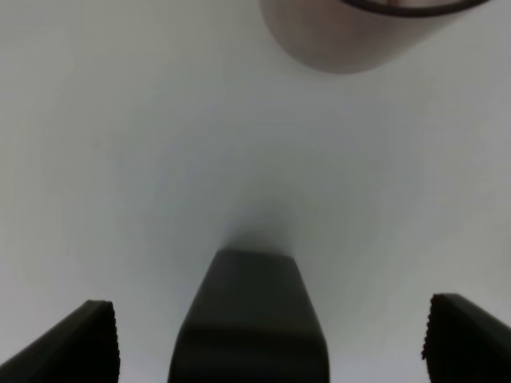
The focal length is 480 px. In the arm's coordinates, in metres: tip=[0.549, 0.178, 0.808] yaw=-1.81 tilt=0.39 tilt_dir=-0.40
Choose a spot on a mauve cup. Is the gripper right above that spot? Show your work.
Mauve cup: at (346, 47)
Going straight down, the gripper lands at: (267, 295)
Offset right in the picture: about 0.029 m
Offset up in the picture: about 0.077 m
Picture right, in the arm's axes = (cos(yaw), sin(yaw)) = (cos(-1.81), sin(-1.81)) = (-0.237, -0.972)
Picture up, in the arm's axes = (-sin(yaw), cos(yaw)) = (0.972, -0.237)
Move = offset right * picture right + offset up * picture up = 0.029 * (-0.237, -0.972) + 0.077 * (0.972, -0.237) = (0.068, -0.046) m
New position = tip + move = (0.549, 0.178) + (0.068, -0.046) = (0.617, 0.132) m
Distance to move = sqrt(0.068^2 + (-0.046)^2) = 0.082 m
Lined up (within 0.02 m)? 0.082 >= 0.02, so no
